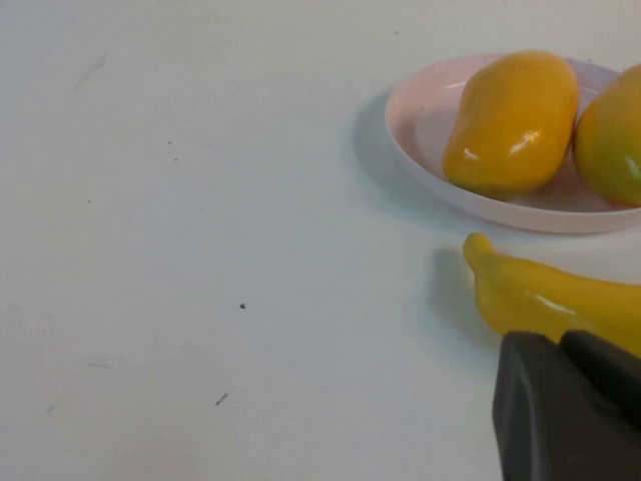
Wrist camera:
**Question:** Does the mango-like fruit at (511, 137) measure less than 0.03 m from side to side?
**Answer:** Nope

**Question:** Let me know the depth of the mango-like fruit at (511, 137). Give it in m.
**Answer:** 0.307 m

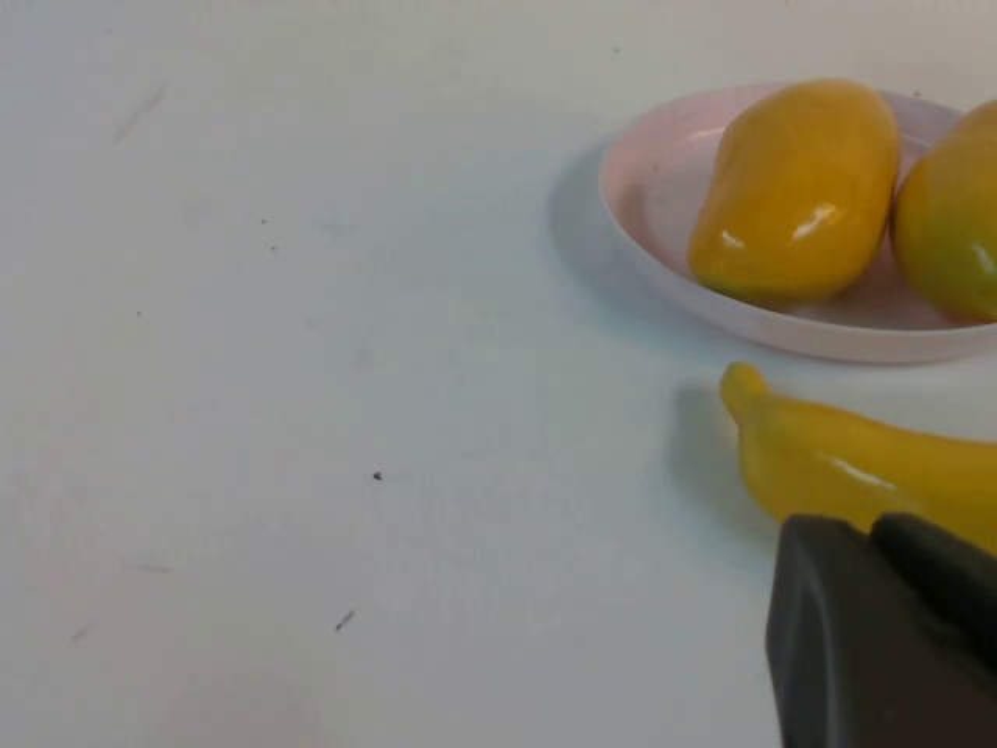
**Question:** Let me know the depth of the mango-like fruit at (795, 214). Give it in m.
**Answer:** 0.308 m

